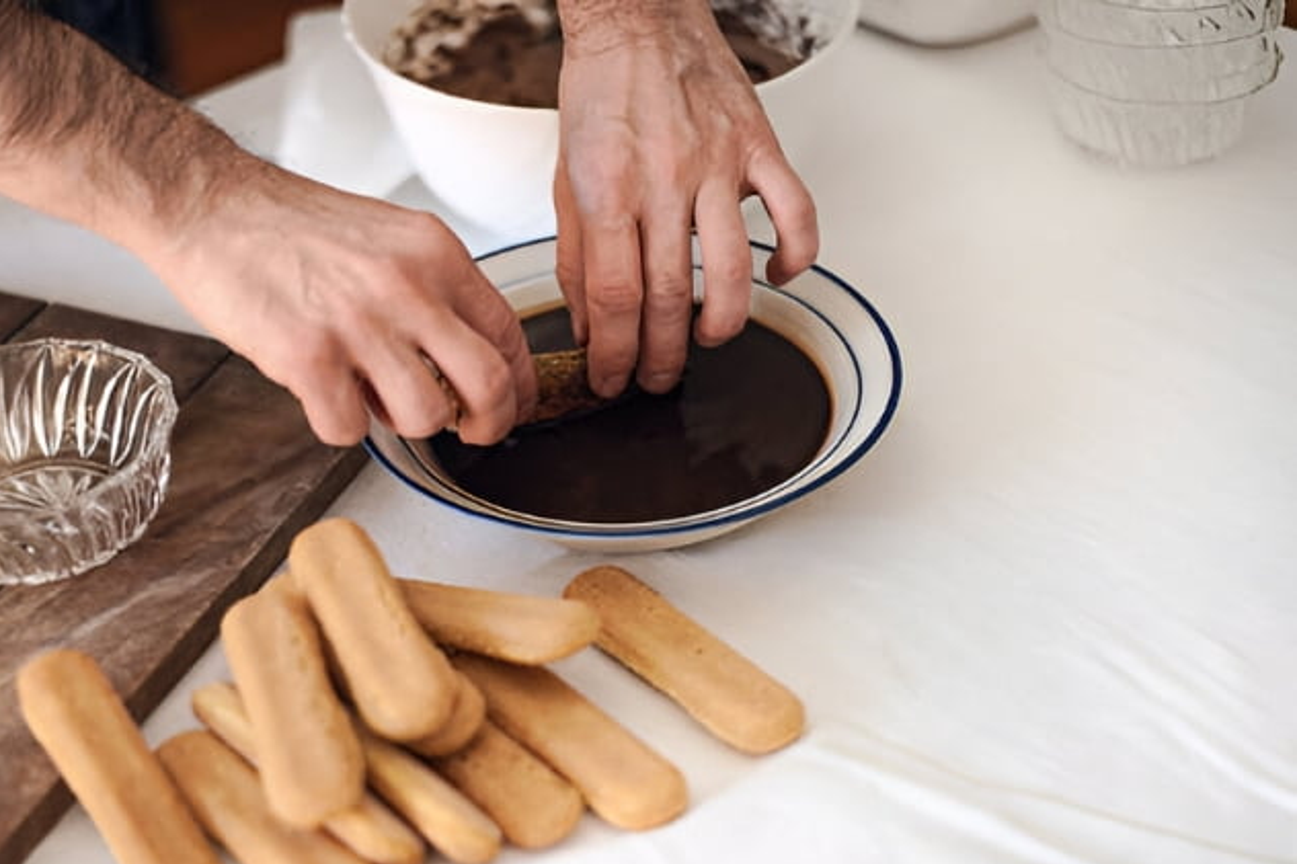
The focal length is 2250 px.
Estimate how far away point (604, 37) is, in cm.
94.6
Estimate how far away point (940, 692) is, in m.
0.829
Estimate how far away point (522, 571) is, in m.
0.888
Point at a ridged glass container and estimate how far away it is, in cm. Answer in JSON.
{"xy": [29, 458], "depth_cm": 94.7}
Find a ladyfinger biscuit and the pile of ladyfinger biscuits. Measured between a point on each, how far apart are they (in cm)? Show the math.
Ladyfinger biscuit: pixel (120, 780), depth ~ 77.8 cm
Pile of ladyfinger biscuits: pixel (386, 733), depth ~ 77.1 cm
Difference across the image ~ 9.4 cm
Depth difference = 77.8 - 77.1 = 0.7 cm
Distance = sqrt(difference across the image**2 + depth difference**2) = sqrt(9.4**2 + 0.7**2) = 9.4 cm
